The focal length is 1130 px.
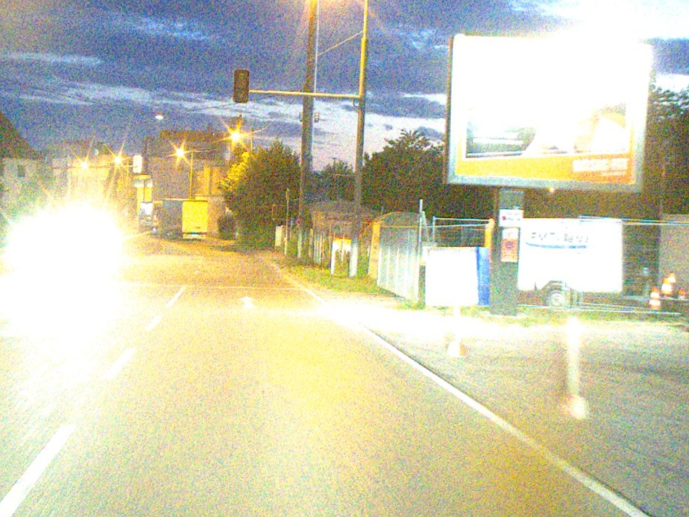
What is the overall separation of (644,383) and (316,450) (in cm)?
637

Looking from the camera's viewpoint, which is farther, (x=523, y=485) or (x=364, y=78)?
(x=364, y=78)

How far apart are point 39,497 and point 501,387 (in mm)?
7029

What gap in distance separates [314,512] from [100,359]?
303 inches

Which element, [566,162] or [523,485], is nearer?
[523,485]

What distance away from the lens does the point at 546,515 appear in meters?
6.71

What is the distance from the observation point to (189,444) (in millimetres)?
8395

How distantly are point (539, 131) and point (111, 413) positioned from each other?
1540 cm

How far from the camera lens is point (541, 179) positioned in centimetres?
2322

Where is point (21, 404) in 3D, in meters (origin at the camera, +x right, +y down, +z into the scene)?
(-2.90, 1.26, 9.97)

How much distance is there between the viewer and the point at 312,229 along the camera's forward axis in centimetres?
6396

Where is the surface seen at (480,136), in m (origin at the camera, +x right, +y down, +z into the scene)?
(2.71, -2.35, 23.06)

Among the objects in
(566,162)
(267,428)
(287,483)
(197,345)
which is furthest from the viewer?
(566,162)

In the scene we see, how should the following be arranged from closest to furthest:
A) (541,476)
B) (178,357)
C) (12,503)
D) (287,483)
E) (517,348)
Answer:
1. (12,503)
2. (287,483)
3. (541,476)
4. (178,357)
5. (517,348)

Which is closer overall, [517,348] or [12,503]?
[12,503]

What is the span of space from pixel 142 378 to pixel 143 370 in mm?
749

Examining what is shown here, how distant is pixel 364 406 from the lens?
1050 centimetres

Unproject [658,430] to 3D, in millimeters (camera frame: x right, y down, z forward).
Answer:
(2687, 1410, 10069)

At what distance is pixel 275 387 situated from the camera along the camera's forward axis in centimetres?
1146

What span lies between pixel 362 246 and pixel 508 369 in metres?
25.8

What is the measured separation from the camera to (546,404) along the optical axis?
1139 cm

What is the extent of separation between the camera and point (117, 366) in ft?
41.8

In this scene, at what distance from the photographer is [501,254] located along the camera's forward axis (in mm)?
23133
